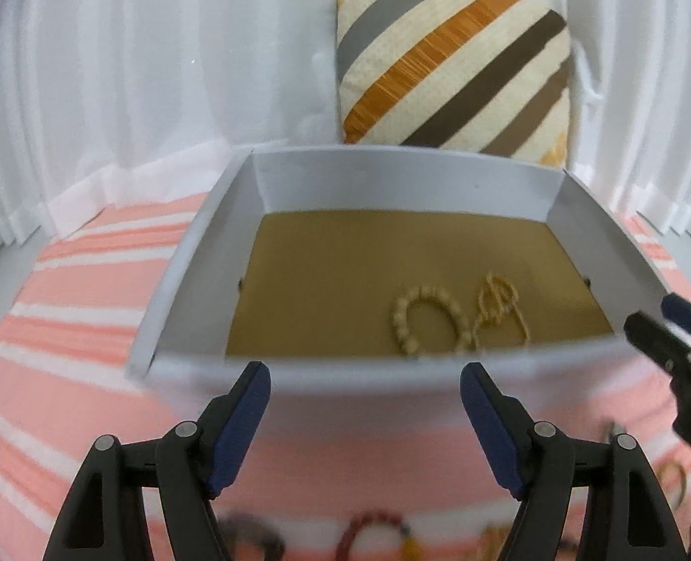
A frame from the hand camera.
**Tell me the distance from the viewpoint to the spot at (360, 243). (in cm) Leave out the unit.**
37.5

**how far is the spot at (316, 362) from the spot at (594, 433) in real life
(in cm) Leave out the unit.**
27.7

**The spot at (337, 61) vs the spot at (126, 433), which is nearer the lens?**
spot at (126, 433)

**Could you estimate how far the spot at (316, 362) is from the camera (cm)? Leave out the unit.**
26.2

